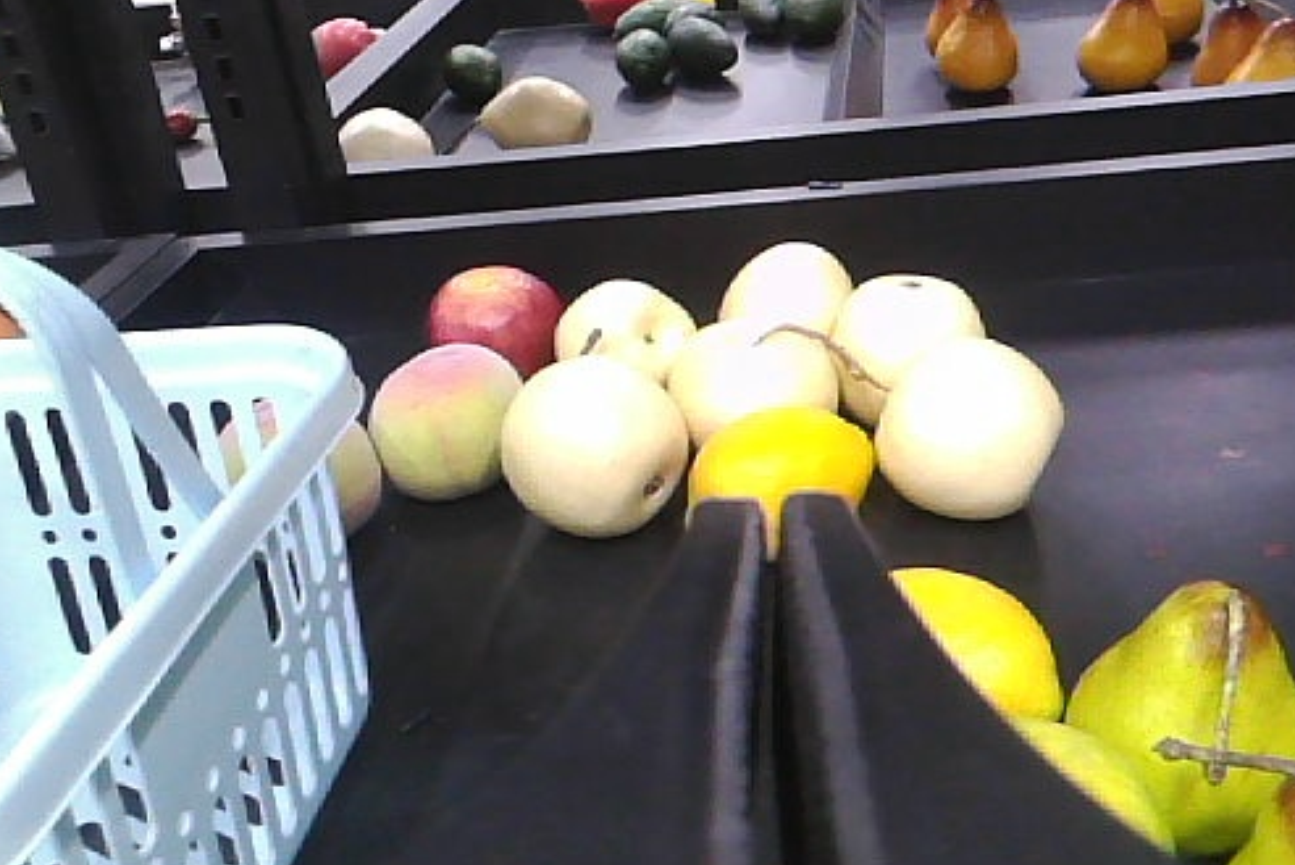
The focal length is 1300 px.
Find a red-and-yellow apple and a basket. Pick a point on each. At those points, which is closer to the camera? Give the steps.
Red-and-yellow apple: pixel (437, 411), depth ~ 62.6 cm
Basket: pixel (151, 682), depth ~ 32.8 cm
Comparison: 32.8 < 62.6
Answer: basket
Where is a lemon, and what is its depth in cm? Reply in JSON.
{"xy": [986, 629], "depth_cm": 43.9}
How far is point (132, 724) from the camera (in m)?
0.339
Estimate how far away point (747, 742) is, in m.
0.080
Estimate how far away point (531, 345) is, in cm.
71.6
